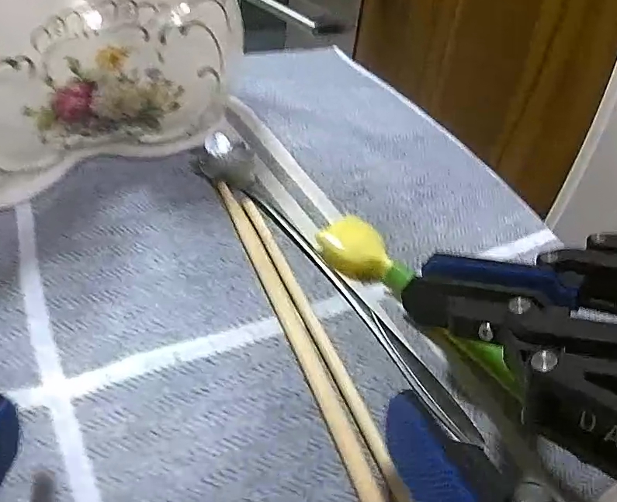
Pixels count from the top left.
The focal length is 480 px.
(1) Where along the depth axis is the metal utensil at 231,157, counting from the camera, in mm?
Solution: 212 mm
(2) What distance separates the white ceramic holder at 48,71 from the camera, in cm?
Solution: 15.3 cm
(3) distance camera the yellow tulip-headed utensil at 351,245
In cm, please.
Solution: 18.9 cm
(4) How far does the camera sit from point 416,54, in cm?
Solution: 61.3 cm
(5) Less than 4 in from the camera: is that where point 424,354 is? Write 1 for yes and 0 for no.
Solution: 0
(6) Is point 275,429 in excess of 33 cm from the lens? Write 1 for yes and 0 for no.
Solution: 0
